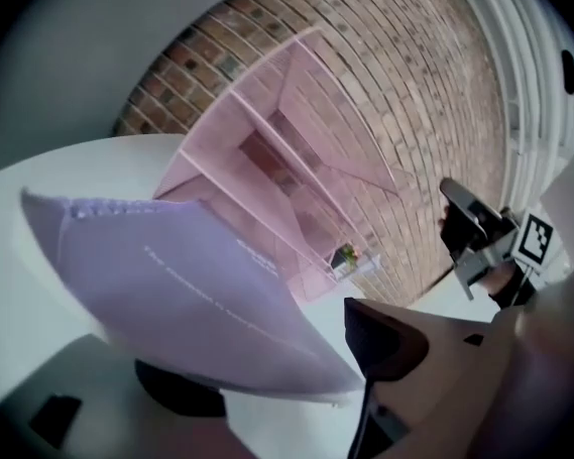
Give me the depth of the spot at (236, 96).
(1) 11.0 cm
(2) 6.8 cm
1
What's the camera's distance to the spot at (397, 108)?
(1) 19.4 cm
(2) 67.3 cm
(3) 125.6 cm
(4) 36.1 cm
4
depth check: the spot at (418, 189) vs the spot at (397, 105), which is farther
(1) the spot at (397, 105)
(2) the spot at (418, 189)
2
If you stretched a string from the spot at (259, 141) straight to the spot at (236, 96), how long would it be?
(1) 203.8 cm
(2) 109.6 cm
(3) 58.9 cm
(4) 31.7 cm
4
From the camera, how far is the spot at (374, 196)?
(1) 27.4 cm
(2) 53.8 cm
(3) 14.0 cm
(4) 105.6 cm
2
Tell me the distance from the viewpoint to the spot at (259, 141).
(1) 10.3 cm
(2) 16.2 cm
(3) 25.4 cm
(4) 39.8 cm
4
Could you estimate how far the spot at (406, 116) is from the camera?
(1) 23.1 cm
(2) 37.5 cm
2
